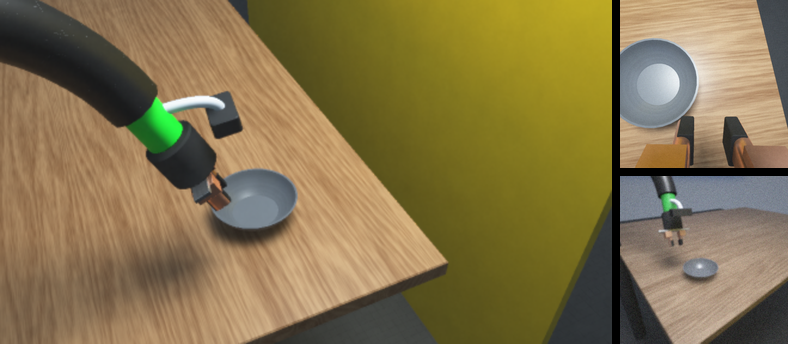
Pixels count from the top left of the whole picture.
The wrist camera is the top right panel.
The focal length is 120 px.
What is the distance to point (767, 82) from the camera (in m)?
0.24

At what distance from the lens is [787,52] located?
1.16 meters

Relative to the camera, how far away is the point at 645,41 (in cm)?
18.8

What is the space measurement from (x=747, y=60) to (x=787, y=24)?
128.4 cm

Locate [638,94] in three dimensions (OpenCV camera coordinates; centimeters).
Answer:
(-11.1, 1.8, 20.2)

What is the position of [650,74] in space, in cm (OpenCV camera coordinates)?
(-9.3, -1.7, 21.1)

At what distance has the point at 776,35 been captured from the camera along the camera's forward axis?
1.17 meters

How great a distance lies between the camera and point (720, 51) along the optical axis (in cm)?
23.7

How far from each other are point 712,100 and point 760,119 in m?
0.09

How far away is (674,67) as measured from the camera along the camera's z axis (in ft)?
0.71

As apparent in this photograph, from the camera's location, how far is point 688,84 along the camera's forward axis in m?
0.20

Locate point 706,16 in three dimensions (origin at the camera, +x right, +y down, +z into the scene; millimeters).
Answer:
(4, -134, 246)

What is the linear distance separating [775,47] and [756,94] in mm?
1118

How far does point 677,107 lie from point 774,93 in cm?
17.7

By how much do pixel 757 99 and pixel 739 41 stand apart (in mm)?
114

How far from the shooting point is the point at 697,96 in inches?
8.59

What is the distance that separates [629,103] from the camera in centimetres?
18.8

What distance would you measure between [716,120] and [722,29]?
17.1 centimetres
